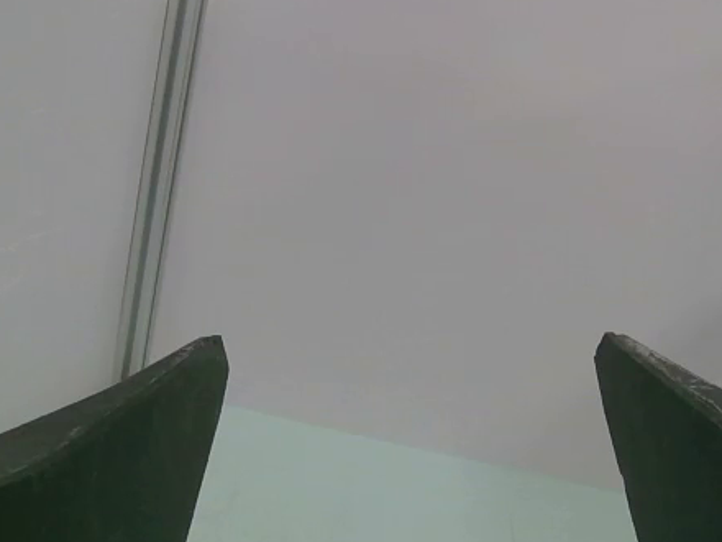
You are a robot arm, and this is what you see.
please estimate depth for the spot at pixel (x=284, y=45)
27.2 in
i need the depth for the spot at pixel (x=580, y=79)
26.3 in
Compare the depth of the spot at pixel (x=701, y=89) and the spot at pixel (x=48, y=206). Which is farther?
The spot at pixel (x=701, y=89)
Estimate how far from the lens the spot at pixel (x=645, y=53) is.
25.8 in
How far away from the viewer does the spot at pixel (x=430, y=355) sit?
30.4 in
